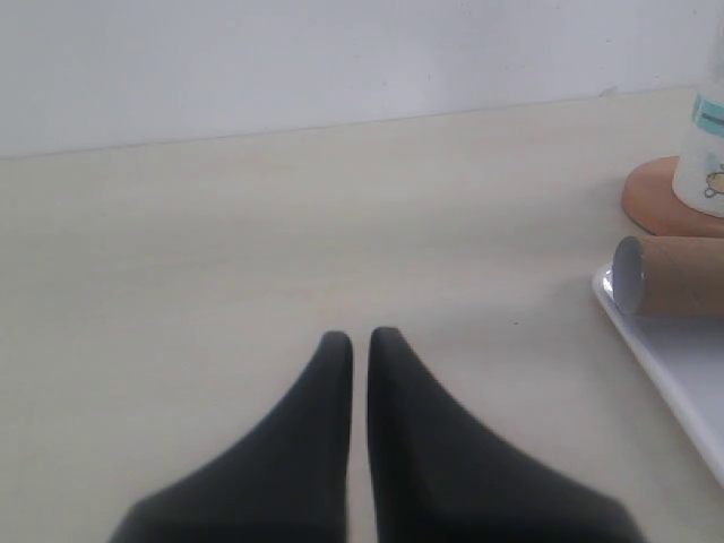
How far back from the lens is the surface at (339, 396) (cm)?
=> 8.7 cm, roughly.
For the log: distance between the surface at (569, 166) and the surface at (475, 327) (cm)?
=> Around 24.1 cm.
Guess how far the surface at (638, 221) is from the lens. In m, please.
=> Around 0.439 m.
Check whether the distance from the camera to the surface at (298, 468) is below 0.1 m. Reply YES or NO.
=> YES
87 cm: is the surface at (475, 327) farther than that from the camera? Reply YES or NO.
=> NO
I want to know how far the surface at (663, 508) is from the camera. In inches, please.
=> Maybe 10.0 in.
